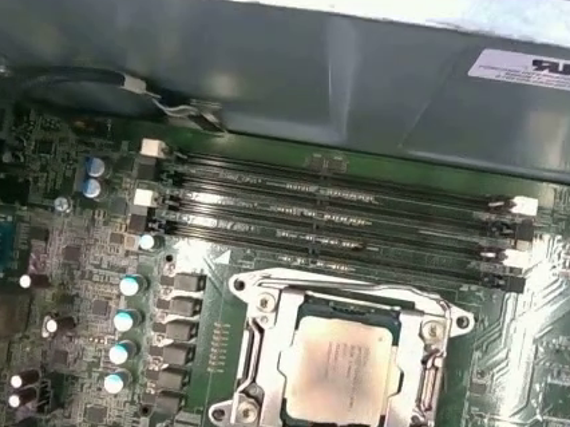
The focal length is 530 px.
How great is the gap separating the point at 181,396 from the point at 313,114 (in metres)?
0.13

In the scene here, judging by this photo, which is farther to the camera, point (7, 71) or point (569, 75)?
point (7, 71)

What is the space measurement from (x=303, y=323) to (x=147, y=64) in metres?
0.11

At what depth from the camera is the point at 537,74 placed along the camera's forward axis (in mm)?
112

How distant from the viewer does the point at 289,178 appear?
224 millimetres

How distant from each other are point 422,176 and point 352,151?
0.03 m

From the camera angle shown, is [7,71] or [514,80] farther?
[7,71]

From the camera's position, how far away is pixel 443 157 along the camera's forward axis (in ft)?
0.67

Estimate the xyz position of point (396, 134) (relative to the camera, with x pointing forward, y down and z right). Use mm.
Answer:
(186, -27, 39)

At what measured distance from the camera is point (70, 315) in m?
0.23

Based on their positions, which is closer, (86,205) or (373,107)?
(373,107)

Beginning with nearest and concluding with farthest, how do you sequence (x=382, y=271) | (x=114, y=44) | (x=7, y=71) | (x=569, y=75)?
(x=569, y=75) → (x=114, y=44) → (x=7, y=71) → (x=382, y=271)

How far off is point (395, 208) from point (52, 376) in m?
0.16

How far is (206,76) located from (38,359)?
0.15m

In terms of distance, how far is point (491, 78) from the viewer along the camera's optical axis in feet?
0.39

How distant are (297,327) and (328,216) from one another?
48mm

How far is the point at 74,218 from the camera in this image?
0.23 metres

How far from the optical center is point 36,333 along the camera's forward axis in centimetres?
23.1

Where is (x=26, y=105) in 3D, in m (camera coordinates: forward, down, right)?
(0.238, -0.047, -0.113)

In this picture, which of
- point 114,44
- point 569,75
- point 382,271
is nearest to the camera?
point 569,75

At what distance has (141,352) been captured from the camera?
226 millimetres

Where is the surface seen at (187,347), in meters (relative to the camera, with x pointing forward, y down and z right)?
(0.220, 0.056, -0.040)

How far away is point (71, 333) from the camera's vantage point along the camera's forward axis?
0.23 metres
